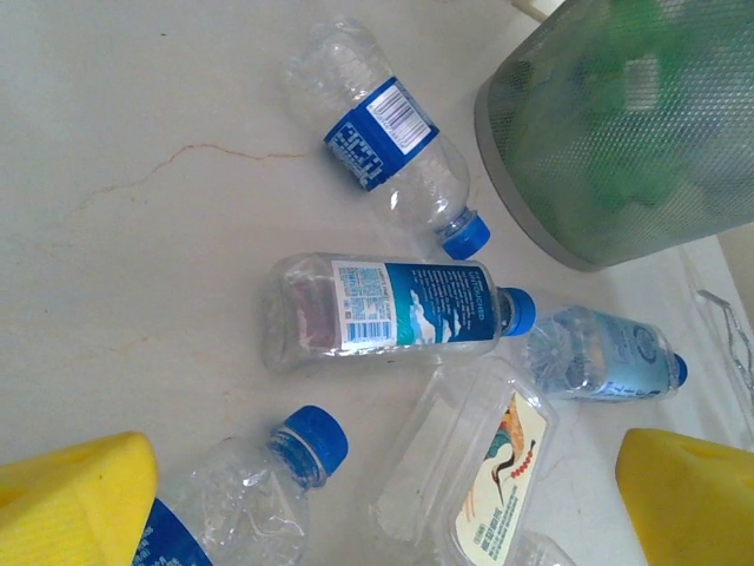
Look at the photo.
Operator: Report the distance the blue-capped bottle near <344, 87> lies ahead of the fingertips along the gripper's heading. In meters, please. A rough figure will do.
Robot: 0.20 m
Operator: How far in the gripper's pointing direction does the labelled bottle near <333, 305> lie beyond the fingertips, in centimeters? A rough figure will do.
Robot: 11 cm
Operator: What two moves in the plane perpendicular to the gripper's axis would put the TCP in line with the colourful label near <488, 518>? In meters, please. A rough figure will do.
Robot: right 0.04 m / down 0.10 m
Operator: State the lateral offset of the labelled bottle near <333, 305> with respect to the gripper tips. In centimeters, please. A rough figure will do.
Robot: left 2 cm
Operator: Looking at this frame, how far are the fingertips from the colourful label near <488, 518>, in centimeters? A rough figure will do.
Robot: 13 cm
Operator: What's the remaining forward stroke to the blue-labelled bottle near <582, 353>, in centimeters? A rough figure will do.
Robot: 18 cm
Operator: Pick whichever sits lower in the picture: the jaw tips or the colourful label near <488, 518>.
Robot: the colourful label near <488, 518>
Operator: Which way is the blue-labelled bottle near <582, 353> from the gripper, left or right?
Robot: right
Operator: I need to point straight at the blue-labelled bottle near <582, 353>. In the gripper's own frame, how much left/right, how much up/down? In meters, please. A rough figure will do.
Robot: right 0.13 m / down 0.09 m
